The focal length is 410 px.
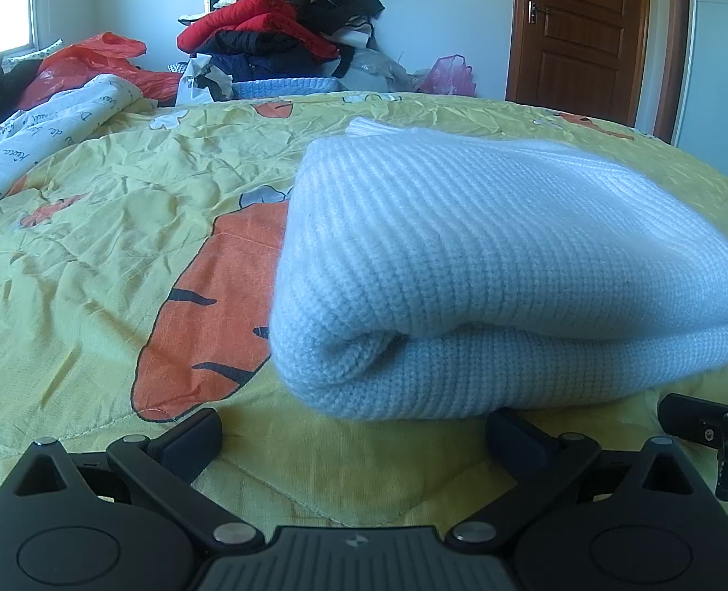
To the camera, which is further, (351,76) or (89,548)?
(351,76)

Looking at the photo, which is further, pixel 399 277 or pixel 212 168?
pixel 212 168

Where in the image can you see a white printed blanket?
[6, 154]

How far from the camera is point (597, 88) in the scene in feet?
6.33

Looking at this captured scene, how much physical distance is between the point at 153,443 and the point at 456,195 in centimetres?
12.4

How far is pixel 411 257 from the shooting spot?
0.11 metres

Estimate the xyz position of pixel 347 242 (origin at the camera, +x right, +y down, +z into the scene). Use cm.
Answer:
(-0.5, -1.5, 11.8)

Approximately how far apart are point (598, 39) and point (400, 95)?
205.2cm

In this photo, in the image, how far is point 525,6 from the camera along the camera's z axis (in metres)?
1.72

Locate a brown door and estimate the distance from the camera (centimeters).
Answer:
(580, 34), 175.8 centimeters

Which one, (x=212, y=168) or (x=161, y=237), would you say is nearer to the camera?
(x=161, y=237)

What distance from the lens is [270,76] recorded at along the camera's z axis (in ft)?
4.63

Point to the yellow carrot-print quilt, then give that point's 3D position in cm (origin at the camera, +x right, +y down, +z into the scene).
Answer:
(88,258), at (-18.3, -2.7, 22.8)

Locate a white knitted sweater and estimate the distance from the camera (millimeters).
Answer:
(498,274), 110 millimeters

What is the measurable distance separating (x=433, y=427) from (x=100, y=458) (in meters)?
0.11

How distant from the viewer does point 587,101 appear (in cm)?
199.0

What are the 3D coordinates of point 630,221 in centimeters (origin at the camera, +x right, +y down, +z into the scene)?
(12.3, -3.6, 15.7)

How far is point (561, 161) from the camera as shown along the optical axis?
0.21 m

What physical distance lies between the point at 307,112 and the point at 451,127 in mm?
201

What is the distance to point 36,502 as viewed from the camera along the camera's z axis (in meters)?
0.05

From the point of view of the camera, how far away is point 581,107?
2.02 metres
